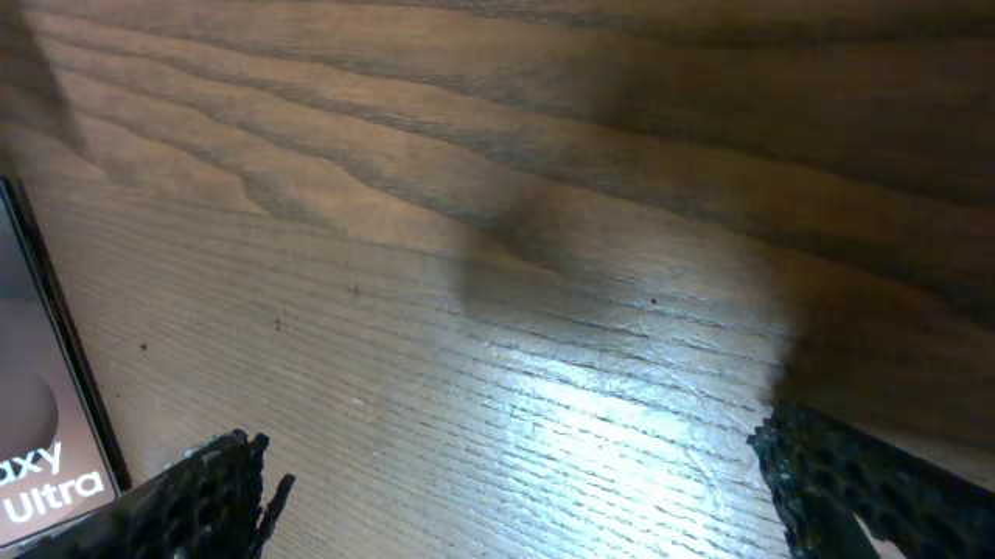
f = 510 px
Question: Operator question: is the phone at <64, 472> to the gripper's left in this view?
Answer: Yes

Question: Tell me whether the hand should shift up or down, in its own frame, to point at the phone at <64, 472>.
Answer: Down

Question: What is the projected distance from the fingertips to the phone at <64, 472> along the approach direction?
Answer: 9.5 centimeters

